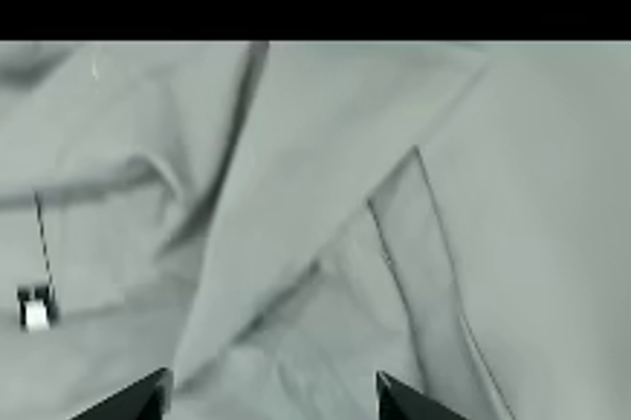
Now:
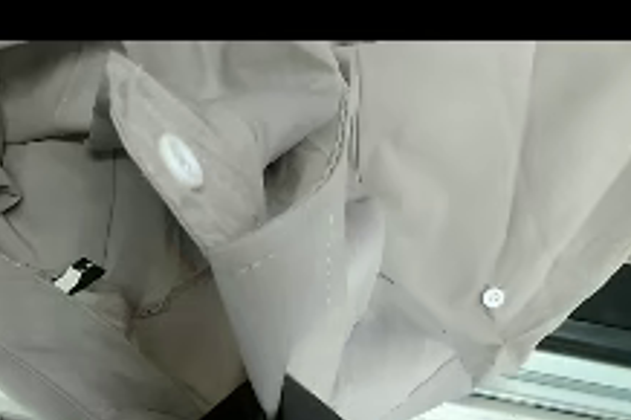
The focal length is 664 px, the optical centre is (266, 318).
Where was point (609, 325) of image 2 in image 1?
out of view
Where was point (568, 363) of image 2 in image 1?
out of view
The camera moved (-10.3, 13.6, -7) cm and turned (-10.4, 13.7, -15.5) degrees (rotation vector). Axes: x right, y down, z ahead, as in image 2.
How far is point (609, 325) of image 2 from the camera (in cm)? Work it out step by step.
Same point in image 1: out of view, so can't triangulate
Depth by eye ~ 40.2 cm
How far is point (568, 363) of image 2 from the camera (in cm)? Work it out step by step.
Same point in image 1: out of view, so can't triangulate
Depth by eye ~ 41.4 cm
